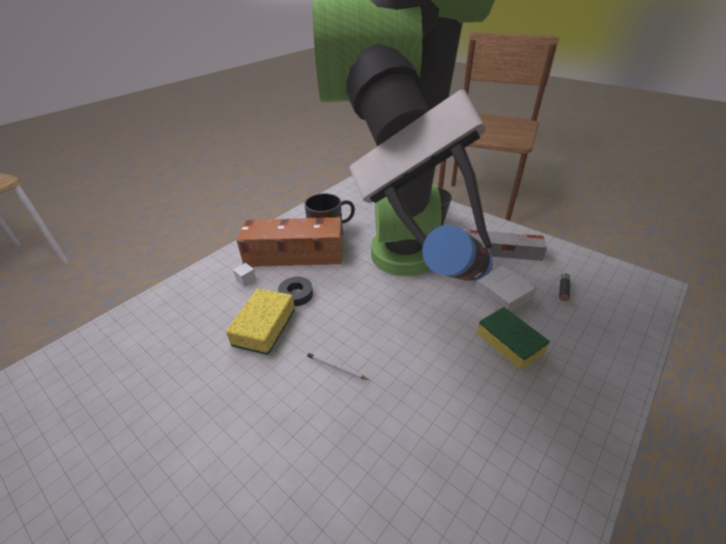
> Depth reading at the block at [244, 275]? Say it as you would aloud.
Thirty-one inches
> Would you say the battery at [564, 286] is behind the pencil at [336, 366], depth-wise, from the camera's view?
Yes
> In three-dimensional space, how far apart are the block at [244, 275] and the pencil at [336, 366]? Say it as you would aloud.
Eleven inches
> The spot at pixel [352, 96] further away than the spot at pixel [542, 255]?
No
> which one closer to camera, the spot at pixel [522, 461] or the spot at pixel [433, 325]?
The spot at pixel [522, 461]
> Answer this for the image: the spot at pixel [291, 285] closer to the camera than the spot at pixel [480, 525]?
No
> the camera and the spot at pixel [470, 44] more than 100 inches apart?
No
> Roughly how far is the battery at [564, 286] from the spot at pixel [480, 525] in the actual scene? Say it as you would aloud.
Eighteen inches
